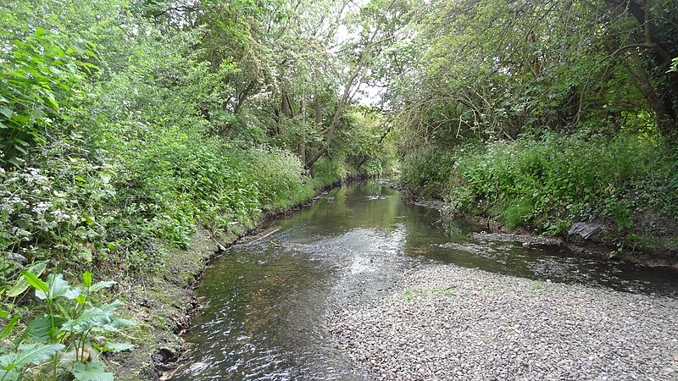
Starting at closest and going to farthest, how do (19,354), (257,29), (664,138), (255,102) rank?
1. (19,354)
2. (664,138)
3. (257,29)
4. (255,102)

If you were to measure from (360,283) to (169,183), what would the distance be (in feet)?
15.4

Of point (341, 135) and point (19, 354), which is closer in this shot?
point (19, 354)

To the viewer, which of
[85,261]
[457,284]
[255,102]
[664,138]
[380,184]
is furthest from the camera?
[380,184]

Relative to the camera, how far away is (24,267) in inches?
134

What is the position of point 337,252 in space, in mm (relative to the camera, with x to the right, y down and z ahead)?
(-34, 1681, 9438)

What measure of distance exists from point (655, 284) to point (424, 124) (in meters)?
12.2

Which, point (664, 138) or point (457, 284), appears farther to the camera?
point (664, 138)

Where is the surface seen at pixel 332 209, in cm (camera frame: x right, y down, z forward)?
(-33, 99, 1817)

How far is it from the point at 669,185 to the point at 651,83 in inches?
124

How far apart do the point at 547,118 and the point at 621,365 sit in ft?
38.7

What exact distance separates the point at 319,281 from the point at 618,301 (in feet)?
16.8

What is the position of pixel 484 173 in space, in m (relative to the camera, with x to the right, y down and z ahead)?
(5.76, -0.69, 13.86)

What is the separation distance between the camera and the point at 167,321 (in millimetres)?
5059

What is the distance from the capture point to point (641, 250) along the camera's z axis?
793cm

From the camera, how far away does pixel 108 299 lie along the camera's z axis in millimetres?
4289

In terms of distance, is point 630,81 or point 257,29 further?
point 257,29

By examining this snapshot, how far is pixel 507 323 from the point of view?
15.9 feet

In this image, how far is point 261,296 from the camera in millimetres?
6457

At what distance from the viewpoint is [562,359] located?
399 cm

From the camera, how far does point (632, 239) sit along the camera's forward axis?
7988 millimetres

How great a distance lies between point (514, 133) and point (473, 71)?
593cm

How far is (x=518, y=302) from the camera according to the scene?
552 cm
